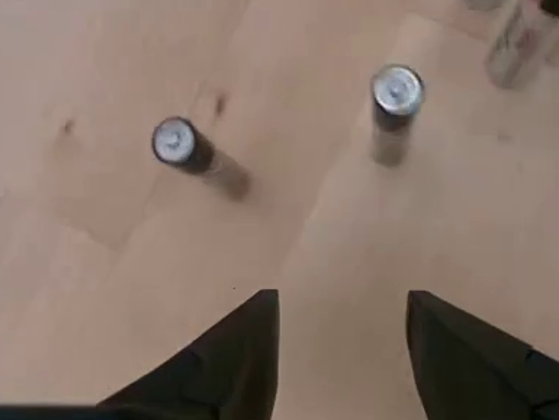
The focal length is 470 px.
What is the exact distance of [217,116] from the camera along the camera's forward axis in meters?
0.150

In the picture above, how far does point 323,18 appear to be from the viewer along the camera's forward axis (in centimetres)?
14.9

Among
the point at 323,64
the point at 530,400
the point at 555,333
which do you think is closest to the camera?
the point at 530,400

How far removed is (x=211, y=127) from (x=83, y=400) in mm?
93

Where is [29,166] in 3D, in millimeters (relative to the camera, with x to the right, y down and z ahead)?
(-82, -14, 161)

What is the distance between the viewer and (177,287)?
0.473 ft

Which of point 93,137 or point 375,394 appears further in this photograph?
point 93,137

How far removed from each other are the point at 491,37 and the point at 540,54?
2.6 cm

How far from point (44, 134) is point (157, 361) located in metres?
0.084

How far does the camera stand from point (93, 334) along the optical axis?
0.482 ft

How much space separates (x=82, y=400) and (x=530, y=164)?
0.493 ft

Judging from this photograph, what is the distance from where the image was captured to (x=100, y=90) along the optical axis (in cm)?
16.0

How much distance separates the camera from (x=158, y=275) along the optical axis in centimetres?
14.6

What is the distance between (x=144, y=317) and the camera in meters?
0.145

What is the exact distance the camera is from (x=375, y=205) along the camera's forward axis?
0.136m

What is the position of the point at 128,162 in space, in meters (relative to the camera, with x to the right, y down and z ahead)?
(-0.048, -0.015, 0.154)

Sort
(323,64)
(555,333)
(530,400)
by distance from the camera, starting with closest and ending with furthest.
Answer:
1. (530,400)
2. (555,333)
3. (323,64)

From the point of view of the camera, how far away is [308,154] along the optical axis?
143 millimetres

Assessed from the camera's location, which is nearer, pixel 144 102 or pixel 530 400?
pixel 530 400

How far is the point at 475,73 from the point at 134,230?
4.49 inches

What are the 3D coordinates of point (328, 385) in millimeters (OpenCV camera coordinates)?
(14, 50, 131)

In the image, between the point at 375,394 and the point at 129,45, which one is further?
the point at 129,45

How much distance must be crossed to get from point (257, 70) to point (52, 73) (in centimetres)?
7.1
